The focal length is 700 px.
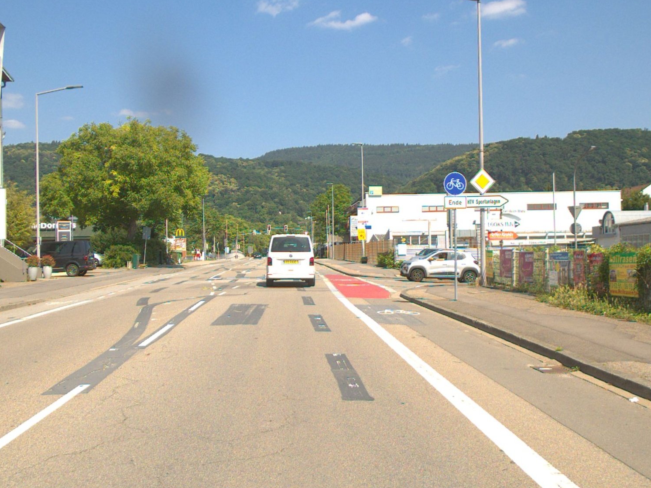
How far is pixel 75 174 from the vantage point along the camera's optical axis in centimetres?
5354

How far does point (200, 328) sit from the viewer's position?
13.5 metres

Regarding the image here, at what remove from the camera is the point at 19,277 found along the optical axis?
3355 cm

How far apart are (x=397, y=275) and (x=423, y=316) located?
21.1m

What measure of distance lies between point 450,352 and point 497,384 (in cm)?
256

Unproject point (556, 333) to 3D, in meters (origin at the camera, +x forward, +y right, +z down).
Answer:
(11.57, 3.73, 1.39)

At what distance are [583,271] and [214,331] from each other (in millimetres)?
8689

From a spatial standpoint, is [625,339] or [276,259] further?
[276,259]

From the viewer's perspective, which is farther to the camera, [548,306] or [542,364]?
[548,306]

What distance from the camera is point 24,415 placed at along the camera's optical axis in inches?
255

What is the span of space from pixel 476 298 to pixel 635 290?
5668 mm

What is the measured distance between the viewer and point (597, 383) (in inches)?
332

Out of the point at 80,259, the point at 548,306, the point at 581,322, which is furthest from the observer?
the point at 80,259

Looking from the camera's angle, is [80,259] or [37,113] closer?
[37,113]

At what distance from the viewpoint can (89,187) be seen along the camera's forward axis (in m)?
53.3

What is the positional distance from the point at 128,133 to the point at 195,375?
48.7 meters

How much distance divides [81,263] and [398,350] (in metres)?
32.3

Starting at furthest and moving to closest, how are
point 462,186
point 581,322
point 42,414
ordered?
point 462,186, point 581,322, point 42,414

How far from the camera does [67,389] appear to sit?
773 cm

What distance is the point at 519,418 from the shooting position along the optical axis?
658 centimetres

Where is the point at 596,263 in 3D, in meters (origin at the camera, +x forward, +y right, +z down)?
(15.71, 5.94, 0.41)

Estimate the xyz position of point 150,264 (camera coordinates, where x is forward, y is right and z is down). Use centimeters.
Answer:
(5914, -1479, 167)

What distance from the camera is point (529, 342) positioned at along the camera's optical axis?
11.1 meters
